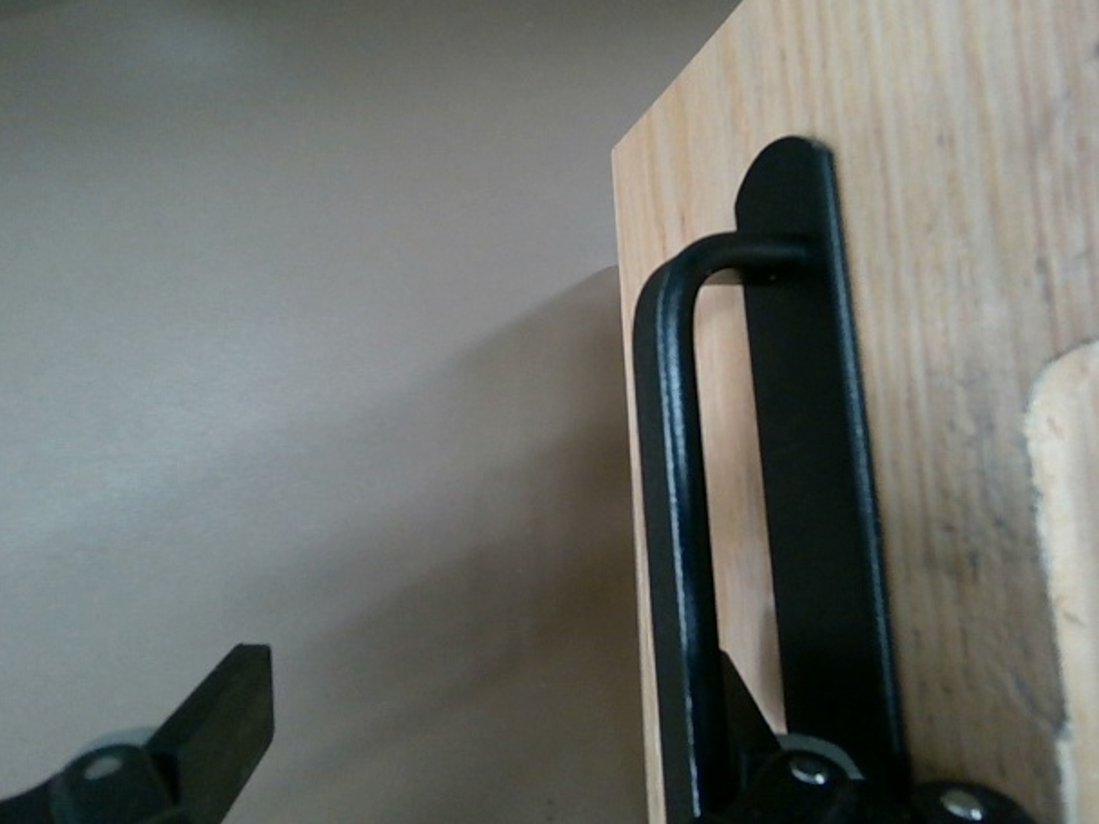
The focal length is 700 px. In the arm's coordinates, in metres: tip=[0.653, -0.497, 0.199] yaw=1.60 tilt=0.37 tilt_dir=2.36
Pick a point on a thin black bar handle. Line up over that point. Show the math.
Thin black bar handle: at (690, 692)
Going straight down, the gripper lands at: (391, 537)
Offset right in the image ≈ 0.022 m
Offset up in the image ≈ 0.000 m
Image right, in the arm's axes = (cos(yaw), sin(yaw)) = (cos(1.60), sin(1.60)) = (-0.029, 1.000)
Image up, in the arm's axes = (-sin(yaw), cos(yaw)) = (-1.000, -0.029)
Move = offset right · image right + offset up · image up = 0.022 · (-0.029, 1.000) + 0.000 · (-1.000, -0.029) = (-0.001, 0.022) m
New position = tip + move = (0.653, -0.497) + (-0.001, 0.022) = (0.652, -0.475) m
Distance to move = √((-0.001)² + 0.022²) = 0.022 m
Lined up to begin with (within 0.02 m)? 0.022 ≥ 0.02, so no
